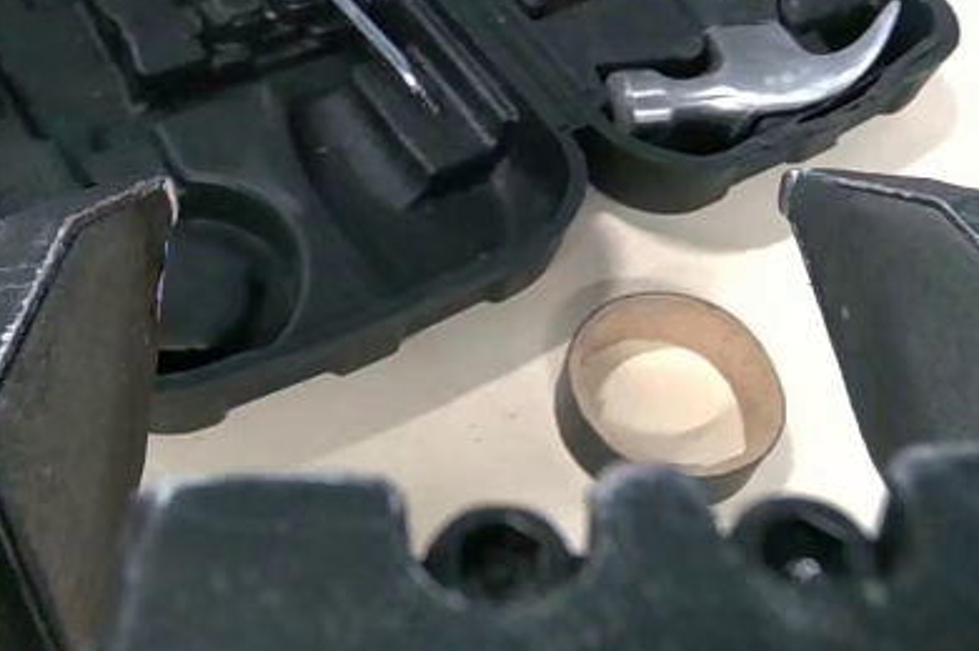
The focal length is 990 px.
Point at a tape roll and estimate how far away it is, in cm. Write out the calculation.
Pixel: (657, 344)
Edges: (564, 366), (784, 416)
Apparent span = √((784 - 564)² + (416 - 366)²) = 226 px
Actual span ≈ 5.4 cm
Depth = focal length × actual span / apparent span = 990 × 5.4 / 226 = 23.7 cm
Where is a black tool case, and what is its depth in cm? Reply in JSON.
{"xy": [101, 38], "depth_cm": 29.6}
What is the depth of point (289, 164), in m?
0.26
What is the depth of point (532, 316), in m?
0.25
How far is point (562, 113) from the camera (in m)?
0.27
